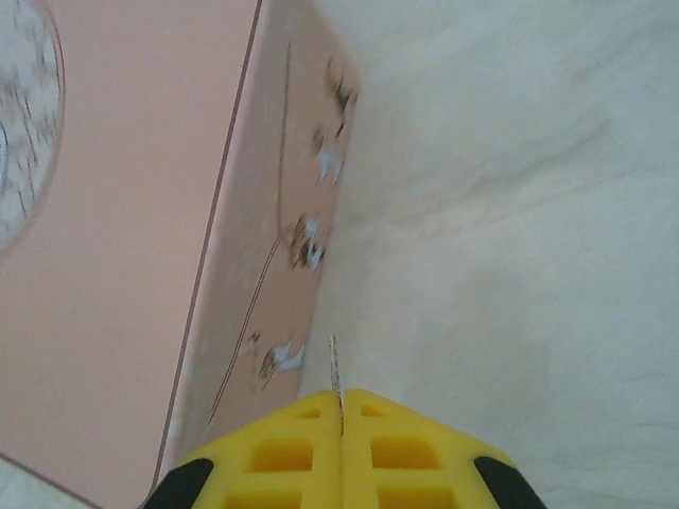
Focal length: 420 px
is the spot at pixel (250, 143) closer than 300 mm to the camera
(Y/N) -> Y
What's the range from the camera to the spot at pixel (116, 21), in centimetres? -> Roughly 13.0 cm from the viewpoint.
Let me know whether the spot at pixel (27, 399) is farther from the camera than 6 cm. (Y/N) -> Y
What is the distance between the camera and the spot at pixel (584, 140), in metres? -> The camera is 0.161 m from the spot at pixel (584, 140).
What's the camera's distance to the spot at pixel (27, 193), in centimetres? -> About 13.8 cm from the camera.
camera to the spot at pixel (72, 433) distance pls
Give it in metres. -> Depth: 0.123 m.
